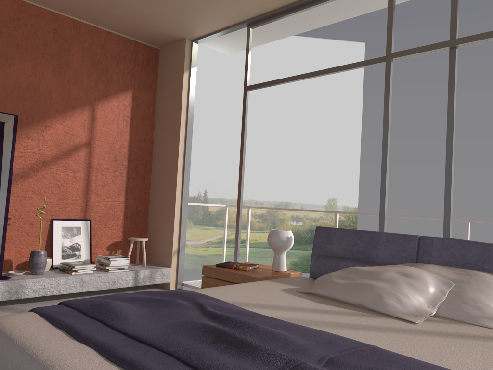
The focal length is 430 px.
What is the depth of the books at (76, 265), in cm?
466.0
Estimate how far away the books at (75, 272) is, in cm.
464.7
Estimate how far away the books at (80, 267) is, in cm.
465.6
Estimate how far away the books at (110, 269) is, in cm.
492.2
